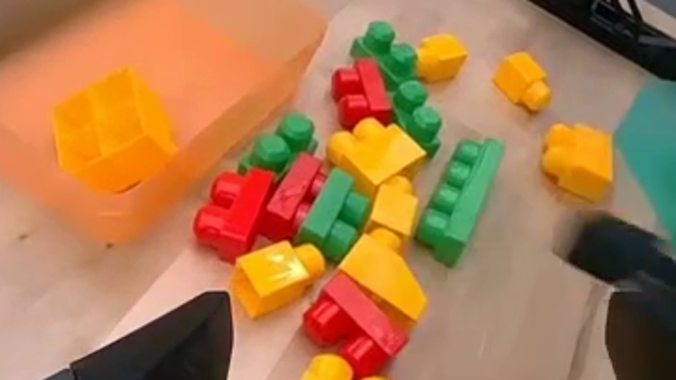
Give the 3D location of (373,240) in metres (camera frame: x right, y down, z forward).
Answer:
(0.025, 0.035, 0.413)

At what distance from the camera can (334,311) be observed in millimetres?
375

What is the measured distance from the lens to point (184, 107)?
0.47 m

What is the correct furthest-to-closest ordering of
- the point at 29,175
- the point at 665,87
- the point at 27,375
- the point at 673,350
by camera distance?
1. the point at 665,87
2. the point at 29,175
3. the point at 27,375
4. the point at 673,350

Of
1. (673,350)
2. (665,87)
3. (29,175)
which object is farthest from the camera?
(665,87)

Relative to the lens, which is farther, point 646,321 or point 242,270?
point 242,270

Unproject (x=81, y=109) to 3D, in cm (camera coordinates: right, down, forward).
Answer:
(-16.8, -5.2, 40.7)

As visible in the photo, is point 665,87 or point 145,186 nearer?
point 145,186

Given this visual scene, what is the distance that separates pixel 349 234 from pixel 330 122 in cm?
13.3

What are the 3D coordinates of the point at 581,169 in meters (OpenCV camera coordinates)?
(0.214, -0.018, 0.527)

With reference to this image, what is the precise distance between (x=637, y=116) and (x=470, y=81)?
16.7cm

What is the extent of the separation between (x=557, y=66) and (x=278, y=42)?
0.33m

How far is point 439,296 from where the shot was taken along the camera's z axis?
0.44 metres

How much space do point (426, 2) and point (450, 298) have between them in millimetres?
366

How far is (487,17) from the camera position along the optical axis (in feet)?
2.25

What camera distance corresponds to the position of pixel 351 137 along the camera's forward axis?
0.47 meters

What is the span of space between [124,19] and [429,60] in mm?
266

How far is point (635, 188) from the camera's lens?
0.58 meters

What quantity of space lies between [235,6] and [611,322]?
468mm

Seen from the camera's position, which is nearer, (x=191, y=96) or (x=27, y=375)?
(x=27, y=375)

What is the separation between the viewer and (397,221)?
1.420ft

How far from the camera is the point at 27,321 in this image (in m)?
0.35

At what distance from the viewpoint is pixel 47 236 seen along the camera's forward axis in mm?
381
